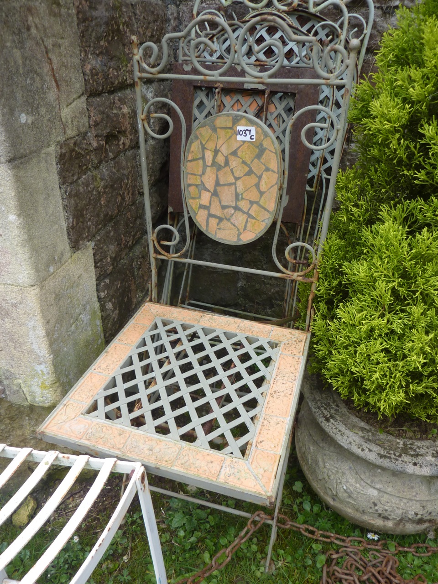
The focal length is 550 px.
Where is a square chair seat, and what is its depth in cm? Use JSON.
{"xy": [190, 400], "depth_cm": 87.7}
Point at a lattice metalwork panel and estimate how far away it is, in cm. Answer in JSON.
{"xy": [191, 386], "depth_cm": 90.0}
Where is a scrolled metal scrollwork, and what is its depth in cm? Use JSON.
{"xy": [183, 143], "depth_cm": 96.3}
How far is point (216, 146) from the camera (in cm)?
93.6
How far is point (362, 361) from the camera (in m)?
0.874
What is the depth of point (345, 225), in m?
0.956
